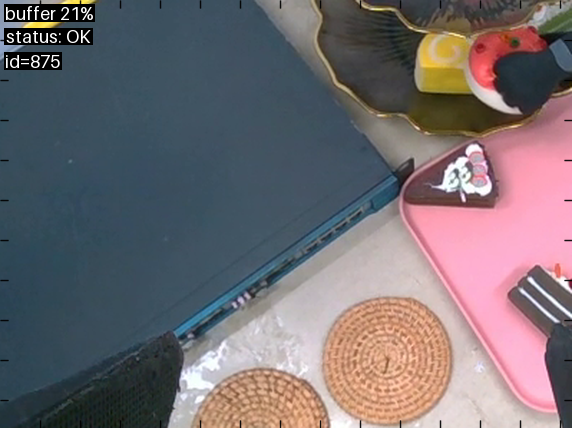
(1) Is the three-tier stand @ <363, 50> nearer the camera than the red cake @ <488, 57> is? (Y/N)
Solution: N
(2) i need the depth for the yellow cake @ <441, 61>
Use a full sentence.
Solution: Seen from the camera, the yellow cake @ <441, 61> lies at a depth of 48.3 centimetres.
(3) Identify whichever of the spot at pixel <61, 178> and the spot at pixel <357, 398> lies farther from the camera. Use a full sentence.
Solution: Between the spot at pixel <61, 178> and the spot at pixel <357, 398>, the more distant from the lens is the spot at pixel <61, 178>.
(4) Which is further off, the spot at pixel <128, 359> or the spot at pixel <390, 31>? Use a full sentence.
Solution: Seen from the camera, of the spot at pixel <128, 359> and the spot at pixel <390, 31> the further one is the spot at pixel <390, 31>.
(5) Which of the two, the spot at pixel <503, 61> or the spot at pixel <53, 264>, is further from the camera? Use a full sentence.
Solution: Between the spot at pixel <53, 264> and the spot at pixel <503, 61>, the one that lies farther from the camera is the spot at pixel <53, 264>.
